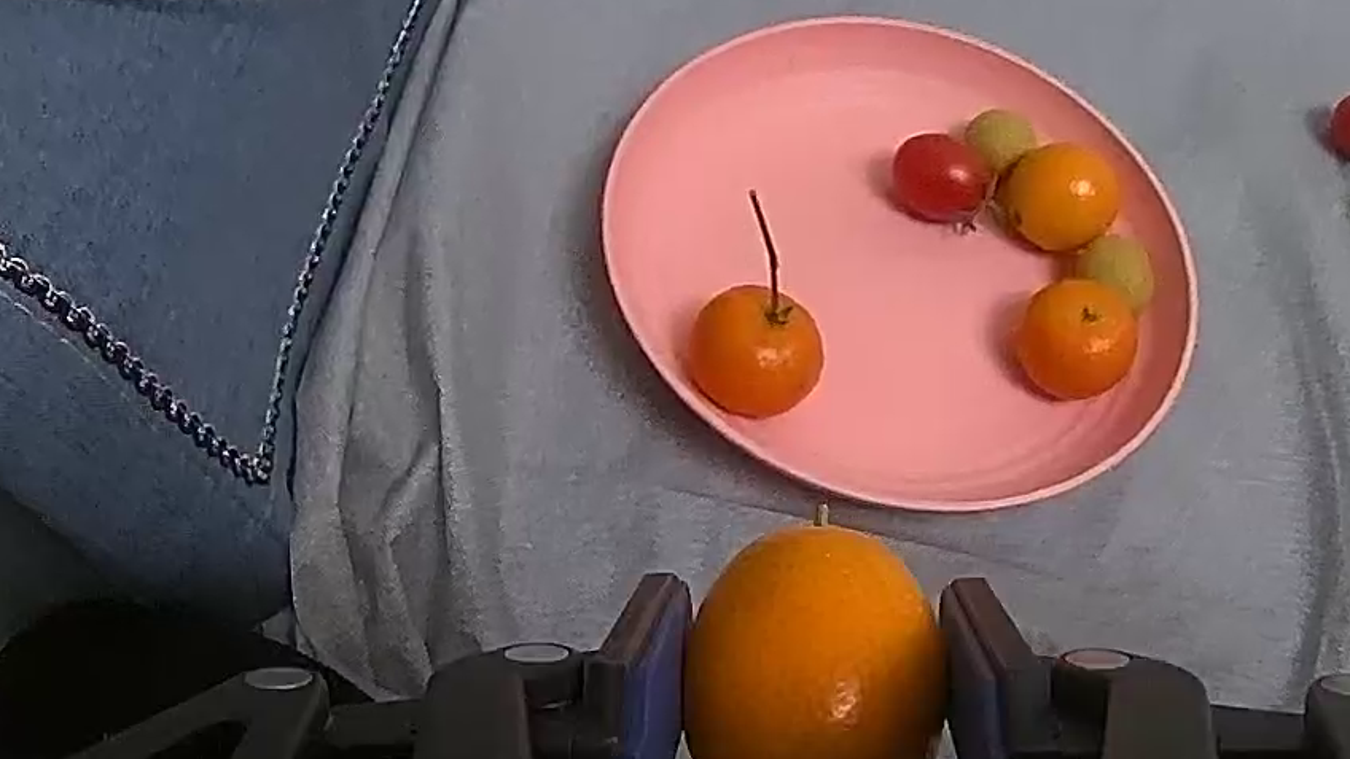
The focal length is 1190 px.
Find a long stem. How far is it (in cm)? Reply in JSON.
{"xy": [755, 350], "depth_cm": 33.9}
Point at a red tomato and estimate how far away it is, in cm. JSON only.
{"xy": [943, 175], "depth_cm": 40.0}
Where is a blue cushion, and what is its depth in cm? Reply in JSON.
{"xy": [107, 80], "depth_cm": 22.5}
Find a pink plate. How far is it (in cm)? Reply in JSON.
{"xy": [696, 159], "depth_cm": 39.9}
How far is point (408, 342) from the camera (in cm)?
33.2
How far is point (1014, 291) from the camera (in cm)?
40.0
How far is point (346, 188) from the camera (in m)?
0.34
